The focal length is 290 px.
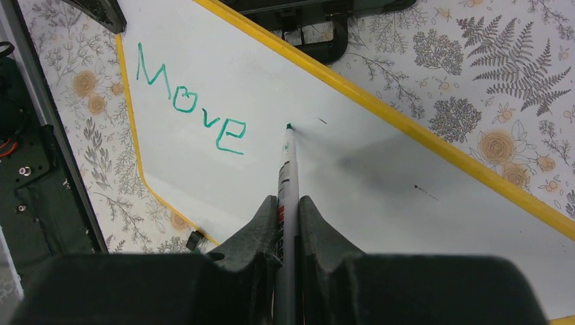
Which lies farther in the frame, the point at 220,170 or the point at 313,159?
the point at 220,170

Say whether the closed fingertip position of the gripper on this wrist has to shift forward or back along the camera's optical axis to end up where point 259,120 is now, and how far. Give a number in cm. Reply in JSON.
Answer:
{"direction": "forward", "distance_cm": 4.6}

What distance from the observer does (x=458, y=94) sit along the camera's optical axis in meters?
0.37

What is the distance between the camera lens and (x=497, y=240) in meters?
0.16

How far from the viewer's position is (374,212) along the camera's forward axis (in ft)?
0.62

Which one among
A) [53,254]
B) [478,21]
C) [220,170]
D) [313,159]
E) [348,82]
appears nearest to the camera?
[348,82]

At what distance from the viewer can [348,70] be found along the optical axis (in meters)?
0.39

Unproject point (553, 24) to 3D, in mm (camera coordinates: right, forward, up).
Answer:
(326, 360, 175)

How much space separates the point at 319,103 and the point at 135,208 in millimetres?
352

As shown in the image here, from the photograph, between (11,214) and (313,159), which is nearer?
(313,159)

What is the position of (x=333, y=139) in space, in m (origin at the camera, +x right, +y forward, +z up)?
(0.025, 0.171, 0.015)

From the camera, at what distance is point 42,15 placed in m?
0.46

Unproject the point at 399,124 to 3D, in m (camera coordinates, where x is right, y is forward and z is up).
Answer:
(0.053, 0.141, 0.020)

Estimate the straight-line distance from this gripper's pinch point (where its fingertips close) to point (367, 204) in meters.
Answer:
0.06

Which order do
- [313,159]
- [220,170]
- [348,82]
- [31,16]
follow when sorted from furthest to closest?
[31,16]
[220,170]
[313,159]
[348,82]

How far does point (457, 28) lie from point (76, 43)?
0.55 metres

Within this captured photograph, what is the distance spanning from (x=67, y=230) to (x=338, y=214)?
415 mm

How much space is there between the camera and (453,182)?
15.1cm

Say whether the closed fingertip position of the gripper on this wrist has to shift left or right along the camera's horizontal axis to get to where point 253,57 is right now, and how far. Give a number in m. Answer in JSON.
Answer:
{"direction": "left", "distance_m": 0.020}

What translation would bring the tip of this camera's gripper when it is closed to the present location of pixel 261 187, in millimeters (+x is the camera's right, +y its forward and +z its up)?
(-23, 92, 0)

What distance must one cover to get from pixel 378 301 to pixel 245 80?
0.553 feet

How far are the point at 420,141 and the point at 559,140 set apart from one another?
334 mm

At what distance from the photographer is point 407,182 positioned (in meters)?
0.16

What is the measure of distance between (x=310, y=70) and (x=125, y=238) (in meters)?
0.38

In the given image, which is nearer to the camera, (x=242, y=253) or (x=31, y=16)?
(x=242, y=253)

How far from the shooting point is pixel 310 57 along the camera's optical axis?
0.510 ft

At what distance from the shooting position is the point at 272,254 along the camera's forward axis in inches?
3.75
